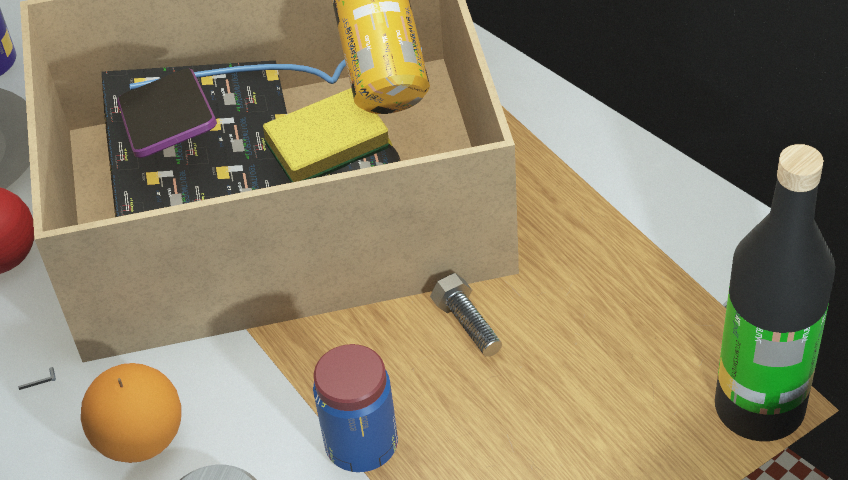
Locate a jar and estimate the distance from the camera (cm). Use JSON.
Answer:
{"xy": [355, 408], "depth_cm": 124.9}

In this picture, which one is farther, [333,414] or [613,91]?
[613,91]

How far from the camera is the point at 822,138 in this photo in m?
1.82

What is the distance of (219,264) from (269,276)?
0.05 metres

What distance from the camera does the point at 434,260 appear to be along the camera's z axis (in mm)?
1410

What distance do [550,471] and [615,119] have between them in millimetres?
411

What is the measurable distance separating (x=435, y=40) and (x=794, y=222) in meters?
0.57

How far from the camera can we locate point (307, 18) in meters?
1.56

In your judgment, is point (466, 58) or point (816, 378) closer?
point (466, 58)

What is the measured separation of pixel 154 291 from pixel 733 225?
1.744 feet

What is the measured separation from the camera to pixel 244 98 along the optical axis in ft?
4.98

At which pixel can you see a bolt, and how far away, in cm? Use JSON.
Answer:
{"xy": [465, 312], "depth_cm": 139.3}

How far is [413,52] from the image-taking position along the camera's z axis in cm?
139.2

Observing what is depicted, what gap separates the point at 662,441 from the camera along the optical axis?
1323mm

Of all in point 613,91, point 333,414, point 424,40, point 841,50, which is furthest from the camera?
point 613,91

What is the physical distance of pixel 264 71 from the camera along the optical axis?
1.55 m

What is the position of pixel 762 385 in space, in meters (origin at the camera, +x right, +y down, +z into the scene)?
(0.268, 0.115, 1.257)

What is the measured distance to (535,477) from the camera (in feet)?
4.29

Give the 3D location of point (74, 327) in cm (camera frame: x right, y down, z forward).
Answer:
(-30.3, 7.6, 137.7)
